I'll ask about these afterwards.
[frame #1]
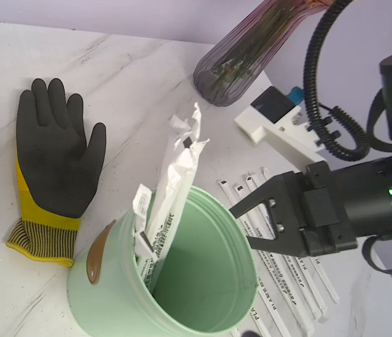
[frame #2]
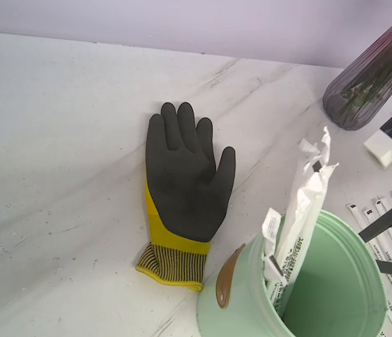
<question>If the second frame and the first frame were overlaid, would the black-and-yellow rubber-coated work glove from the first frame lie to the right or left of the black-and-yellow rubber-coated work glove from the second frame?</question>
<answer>Left.</answer>
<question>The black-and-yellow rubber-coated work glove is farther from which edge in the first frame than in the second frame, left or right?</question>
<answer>Right.</answer>
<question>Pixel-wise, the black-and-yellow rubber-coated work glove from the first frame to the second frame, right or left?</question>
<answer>Right.</answer>
